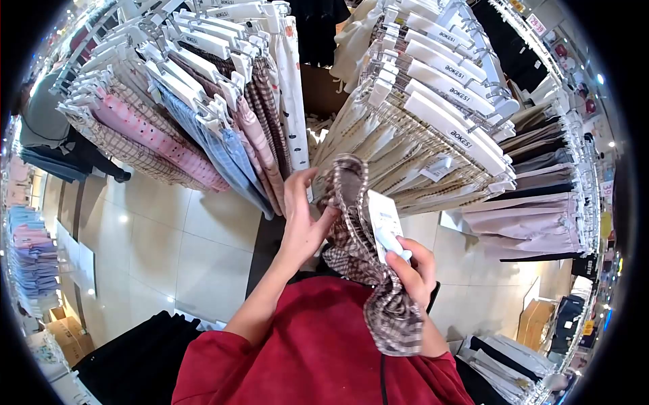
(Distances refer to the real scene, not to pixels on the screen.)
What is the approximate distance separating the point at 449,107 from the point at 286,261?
336 millimetres

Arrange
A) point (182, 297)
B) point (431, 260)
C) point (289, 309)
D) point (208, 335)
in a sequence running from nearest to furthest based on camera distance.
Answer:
1. point (431, 260)
2. point (208, 335)
3. point (289, 309)
4. point (182, 297)

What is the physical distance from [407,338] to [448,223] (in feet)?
5.699

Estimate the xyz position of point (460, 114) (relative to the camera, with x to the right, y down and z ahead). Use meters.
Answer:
(0.220, -0.138, 0.228)

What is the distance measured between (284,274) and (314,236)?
0.075 m

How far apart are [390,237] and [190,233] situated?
1.533 metres

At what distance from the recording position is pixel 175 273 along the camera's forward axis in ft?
4.492

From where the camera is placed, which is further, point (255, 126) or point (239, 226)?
point (239, 226)

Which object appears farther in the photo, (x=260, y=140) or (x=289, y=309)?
(x=289, y=309)

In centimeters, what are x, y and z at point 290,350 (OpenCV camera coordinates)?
(-3.4, 21.3, 25.3)

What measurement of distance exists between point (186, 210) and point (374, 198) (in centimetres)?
157.8

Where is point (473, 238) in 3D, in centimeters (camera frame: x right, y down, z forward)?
(152.1, 29.6, 151.7)

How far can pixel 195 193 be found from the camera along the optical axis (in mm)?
1439

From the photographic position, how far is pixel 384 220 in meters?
0.243

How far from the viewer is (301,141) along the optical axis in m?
0.541

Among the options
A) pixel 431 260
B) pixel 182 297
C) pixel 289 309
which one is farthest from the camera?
pixel 182 297

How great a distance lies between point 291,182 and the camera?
31.9 centimetres

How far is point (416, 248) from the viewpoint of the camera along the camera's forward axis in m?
0.203

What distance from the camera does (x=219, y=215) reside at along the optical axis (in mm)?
1289

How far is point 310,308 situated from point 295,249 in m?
0.156

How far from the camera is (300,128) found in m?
0.488

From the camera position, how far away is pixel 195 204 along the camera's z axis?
4.643ft

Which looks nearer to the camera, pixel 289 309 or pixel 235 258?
pixel 289 309
